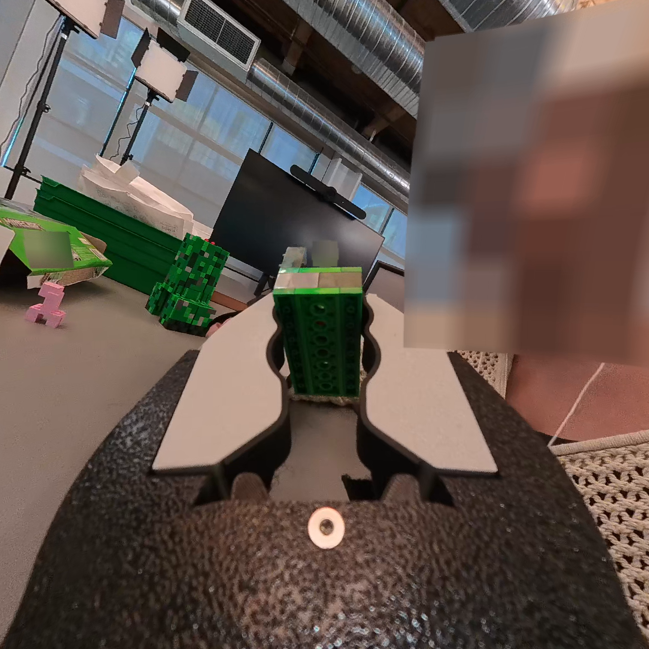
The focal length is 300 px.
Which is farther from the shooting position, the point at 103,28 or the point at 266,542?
the point at 103,28

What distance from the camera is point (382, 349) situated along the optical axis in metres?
0.094

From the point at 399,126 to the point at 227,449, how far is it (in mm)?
4604

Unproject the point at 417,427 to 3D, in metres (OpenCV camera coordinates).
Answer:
(0.022, 0.024, 0.071)

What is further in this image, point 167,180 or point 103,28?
point 167,180

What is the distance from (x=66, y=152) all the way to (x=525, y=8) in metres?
4.262

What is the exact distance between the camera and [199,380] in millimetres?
83

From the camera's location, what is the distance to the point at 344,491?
254 mm

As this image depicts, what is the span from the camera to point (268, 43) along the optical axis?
3.373 metres

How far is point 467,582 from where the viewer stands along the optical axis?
0.146 feet

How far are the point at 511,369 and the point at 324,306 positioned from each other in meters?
0.282

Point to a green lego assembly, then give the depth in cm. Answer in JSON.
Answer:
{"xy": [323, 348], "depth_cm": 12.0}

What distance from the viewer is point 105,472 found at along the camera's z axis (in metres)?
0.061

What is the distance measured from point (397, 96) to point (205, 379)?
125.63 inches

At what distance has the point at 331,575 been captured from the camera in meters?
0.045

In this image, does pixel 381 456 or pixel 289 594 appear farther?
pixel 381 456

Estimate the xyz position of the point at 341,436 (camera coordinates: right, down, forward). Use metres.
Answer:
(0.020, 0.134, 0.361)

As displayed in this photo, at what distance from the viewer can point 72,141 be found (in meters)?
3.246
